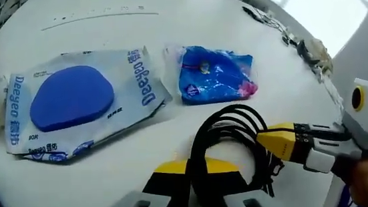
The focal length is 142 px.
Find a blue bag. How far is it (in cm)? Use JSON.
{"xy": [216, 75], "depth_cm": 20.2}
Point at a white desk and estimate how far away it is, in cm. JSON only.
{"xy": [97, 7], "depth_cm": 23.3}
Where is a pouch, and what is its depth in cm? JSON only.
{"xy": [77, 101], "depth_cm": 10.9}
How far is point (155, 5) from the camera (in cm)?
30.8
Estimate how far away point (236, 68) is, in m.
0.214
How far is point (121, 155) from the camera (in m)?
0.112
